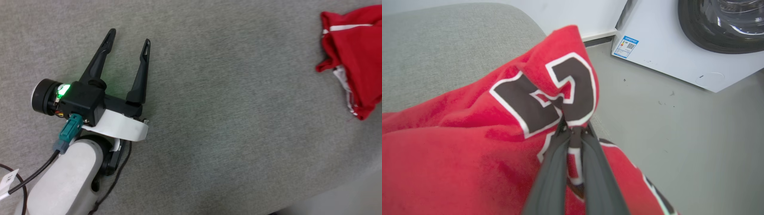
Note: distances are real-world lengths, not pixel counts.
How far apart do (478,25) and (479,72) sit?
93mm

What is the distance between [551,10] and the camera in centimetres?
50.6

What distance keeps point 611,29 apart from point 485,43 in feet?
2.43

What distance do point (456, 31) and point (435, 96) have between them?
4.15 inches

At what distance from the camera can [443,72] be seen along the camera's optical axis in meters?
0.15

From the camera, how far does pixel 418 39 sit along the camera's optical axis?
0.533 ft

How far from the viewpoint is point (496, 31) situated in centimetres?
20.5

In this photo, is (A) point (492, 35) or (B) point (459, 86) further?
(A) point (492, 35)

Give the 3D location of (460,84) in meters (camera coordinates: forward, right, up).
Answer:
(0.147, -0.116, 0.023)

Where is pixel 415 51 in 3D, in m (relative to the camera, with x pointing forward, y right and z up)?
(0.153, -0.176, 0.061)

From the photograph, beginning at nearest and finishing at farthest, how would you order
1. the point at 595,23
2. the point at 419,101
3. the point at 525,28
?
the point at 419,101 < the point at 525,28 < the point at 595,23

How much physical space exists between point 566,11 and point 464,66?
503 mm

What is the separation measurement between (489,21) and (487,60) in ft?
0.29

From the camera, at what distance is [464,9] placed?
21.7cm

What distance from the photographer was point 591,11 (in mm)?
600

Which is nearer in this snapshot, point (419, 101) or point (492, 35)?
point (419, 101)

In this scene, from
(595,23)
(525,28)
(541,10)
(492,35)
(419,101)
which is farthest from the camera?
(595,23)

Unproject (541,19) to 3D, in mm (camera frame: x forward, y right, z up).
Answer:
(518, -110, 310)

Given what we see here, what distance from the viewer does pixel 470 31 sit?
0.627ft

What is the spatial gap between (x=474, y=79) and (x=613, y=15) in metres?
0.73

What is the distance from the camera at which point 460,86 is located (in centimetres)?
14.6

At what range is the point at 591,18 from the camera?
633 millimetres
